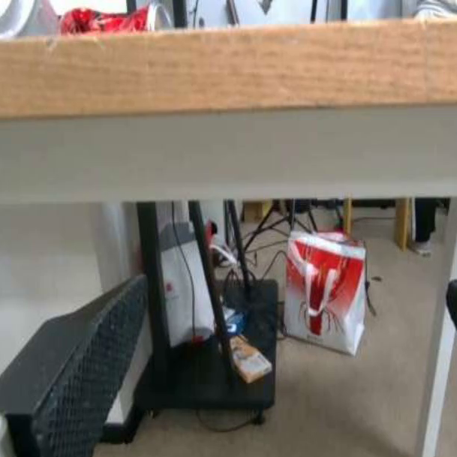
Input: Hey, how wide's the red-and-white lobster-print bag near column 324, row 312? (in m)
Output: 0.292m
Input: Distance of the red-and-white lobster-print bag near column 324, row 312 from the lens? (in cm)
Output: 134.0cm
